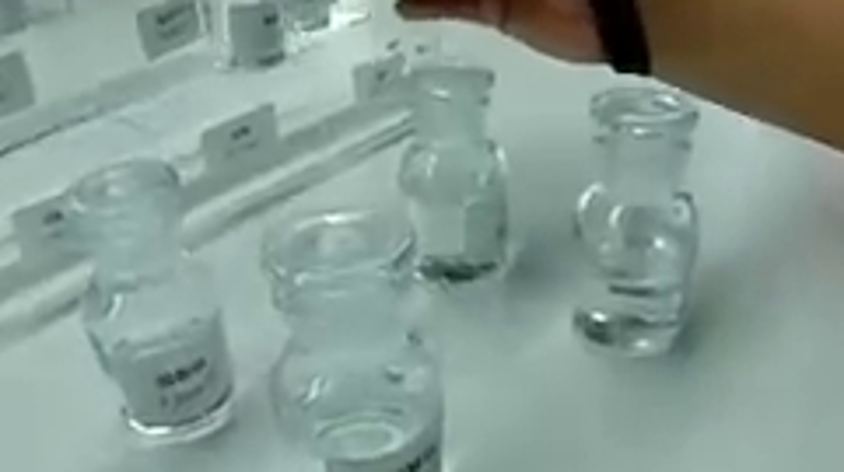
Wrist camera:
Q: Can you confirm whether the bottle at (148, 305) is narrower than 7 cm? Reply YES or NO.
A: YES
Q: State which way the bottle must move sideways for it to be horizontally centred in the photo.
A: right
